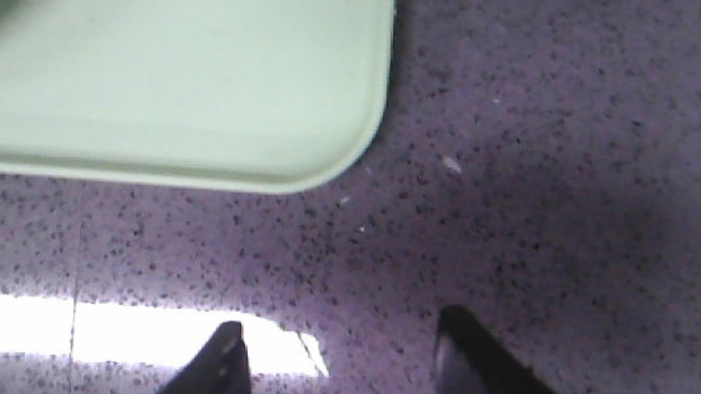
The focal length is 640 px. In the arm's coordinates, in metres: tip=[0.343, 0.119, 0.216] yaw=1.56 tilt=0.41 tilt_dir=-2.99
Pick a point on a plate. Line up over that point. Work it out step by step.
Plate: at (214, 56)
Where the gripper would land: (372, 295)
Error right in the picture ≈ -0.051 m
Error up in the picture ≈ 0.081 m
Picture right, in the arm's axes = (cos(yaw), sin(yaw)) = (cos(1.56), sin(1.56)) = (0.011, 1.000)
Picture up, in the arm's axes = (-sin(yaw), cos(yaw)) = (-1.000, 0.011)
Move = error right * picture right + error up * picture up = -0.051 * (0.011, 1.000) + 0.081 * (-1.000, 0.011) = (-0.082, -0.050) m
Goal = tip + move = (0.343, 0.119) + (-0.082, -0.050) = (0.261, 0.069) m
Distance to move = sqrt((-0.082)^2 + (-0.050)^2) = 0.096 m
Lined up to begin with (within 0.02 m)? 0.096 >= 0.02, so no
